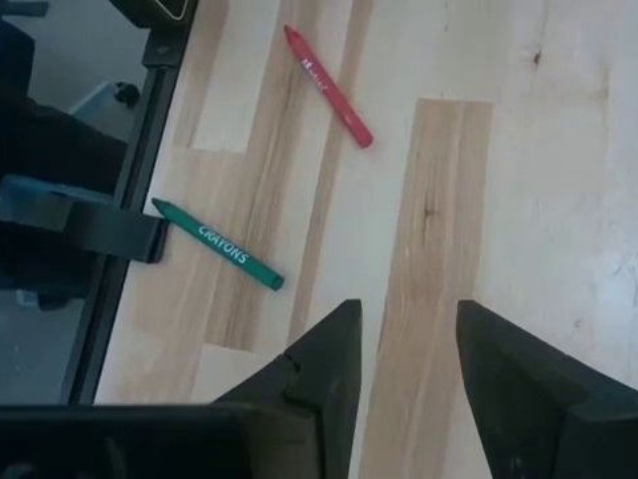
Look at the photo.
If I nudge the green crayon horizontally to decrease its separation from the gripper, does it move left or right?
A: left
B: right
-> B: right
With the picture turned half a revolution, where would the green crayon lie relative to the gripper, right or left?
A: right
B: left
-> A: right
